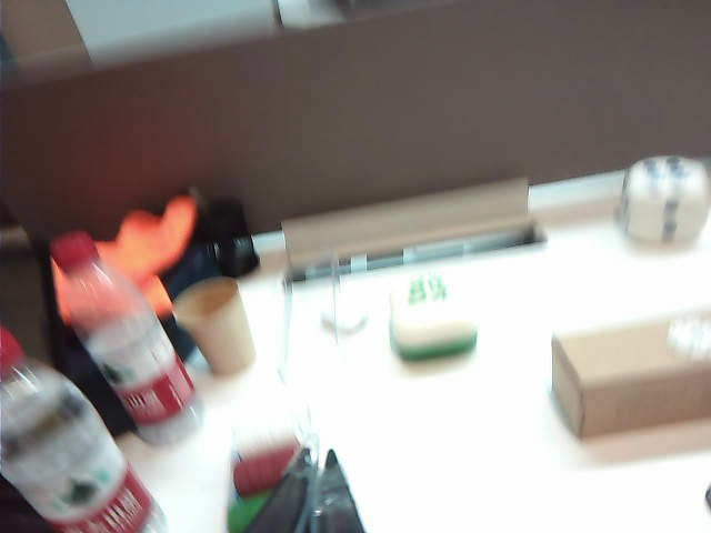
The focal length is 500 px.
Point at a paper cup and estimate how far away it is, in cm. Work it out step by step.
Location: (208, 308)
Opposite edges: (201, 282), (226, 373)
Apparent size = sqrt((226 - 201)^2 + (373 - 282)^2) = 94 px
True size: about 10.6 cm
Distance from the camera = focal length * true size / apparent size = 500 * 10.6 / 94 = 56.4 cm
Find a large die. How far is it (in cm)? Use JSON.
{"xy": [664, 204], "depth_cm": 59.2}
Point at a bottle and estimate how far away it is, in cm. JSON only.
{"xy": [117, 327], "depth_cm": 42.5}
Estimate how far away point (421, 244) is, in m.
0.743
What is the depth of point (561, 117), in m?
0.709
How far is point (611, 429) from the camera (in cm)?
40.8
